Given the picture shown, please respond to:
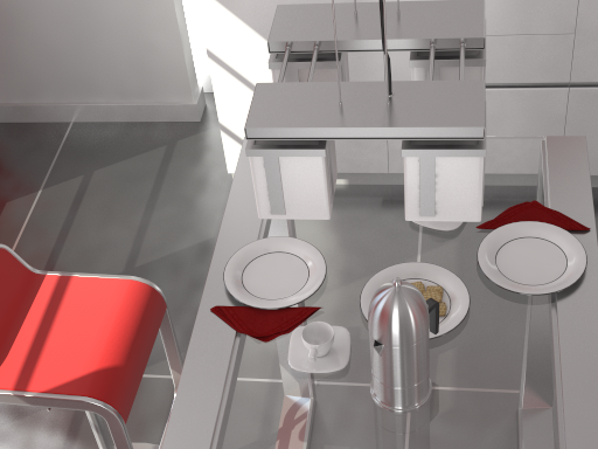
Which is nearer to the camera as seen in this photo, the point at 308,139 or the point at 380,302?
the point at 308,139

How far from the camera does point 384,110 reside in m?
1.32

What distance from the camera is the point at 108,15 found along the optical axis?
4.06 metres

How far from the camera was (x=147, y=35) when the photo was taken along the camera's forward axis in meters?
4.09

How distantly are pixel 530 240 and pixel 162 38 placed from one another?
230 cm

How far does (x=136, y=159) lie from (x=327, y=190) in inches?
114

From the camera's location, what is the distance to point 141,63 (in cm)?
419

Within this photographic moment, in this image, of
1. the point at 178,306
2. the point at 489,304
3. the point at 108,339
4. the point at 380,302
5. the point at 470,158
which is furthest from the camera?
the point at 178,306

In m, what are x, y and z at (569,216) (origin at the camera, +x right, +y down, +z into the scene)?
(0.57, -0.01, 2.21)

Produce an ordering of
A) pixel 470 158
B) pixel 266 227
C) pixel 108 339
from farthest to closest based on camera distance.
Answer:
pixel 108 339
pixel 266 227
pixel 470 158

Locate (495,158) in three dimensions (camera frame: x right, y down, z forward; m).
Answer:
(0.45, -0.15, 2.38)

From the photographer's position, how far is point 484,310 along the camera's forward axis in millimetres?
2037

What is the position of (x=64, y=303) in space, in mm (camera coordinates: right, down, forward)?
(-578, 195, 2529)

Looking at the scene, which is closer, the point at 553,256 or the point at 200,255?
the point at 553,256

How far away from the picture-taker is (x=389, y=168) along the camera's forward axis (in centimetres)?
239

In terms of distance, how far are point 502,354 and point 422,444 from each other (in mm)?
258

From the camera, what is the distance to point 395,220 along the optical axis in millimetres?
2258

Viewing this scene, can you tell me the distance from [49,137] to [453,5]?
3.12 meters

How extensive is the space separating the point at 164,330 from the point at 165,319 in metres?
0.04

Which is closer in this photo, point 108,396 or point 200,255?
point 108,396

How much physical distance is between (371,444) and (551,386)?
348 mm

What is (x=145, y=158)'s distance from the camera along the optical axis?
4.17 metres

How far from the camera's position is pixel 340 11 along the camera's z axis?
1.51 m
